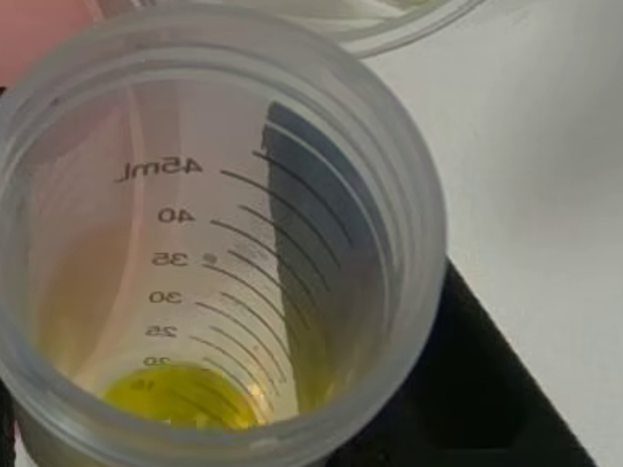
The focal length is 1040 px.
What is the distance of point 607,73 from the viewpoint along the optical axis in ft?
0.84

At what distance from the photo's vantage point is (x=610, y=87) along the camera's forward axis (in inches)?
10.07

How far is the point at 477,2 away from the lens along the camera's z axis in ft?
0.83

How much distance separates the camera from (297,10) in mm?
269

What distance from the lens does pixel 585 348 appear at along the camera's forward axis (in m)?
0.27
